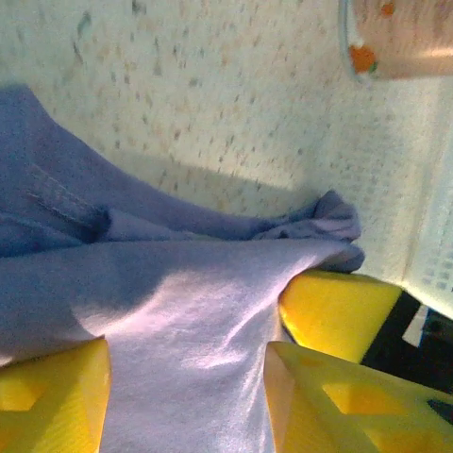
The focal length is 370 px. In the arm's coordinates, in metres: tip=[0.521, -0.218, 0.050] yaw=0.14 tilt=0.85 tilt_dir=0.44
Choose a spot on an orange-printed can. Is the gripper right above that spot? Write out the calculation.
Orange-printed can: at (392, 38)
Where the gripper would land: (145, 337)
Error right in the image ≈ 0.148 m
Error up in the image ≈ 0.099 m
Image right, in the arm's axes = (cos(yaw), sin(yaw)) = (cos(0.14), sin(0.14)) = (0.990, 0.140)
Image up, in the arm's axes = (-sin(yaw), cos(yaw)) = (-0.140, 0.990)
Move = error right × image right + error up × image up = 0.148 × (0.990, 0.140) + 0.099 × (-0.140, 0.990) = (0.133, 0.119) m
New position = tip + move = (0.521, -0.218) + (0.133, 0.119) = (0.654, -0.099) m
Distance to move = √(0.133² + 0.119²) = 0.178 m
Lined up (within 0.02 m)? 0.178 ≥ 0.02, so no
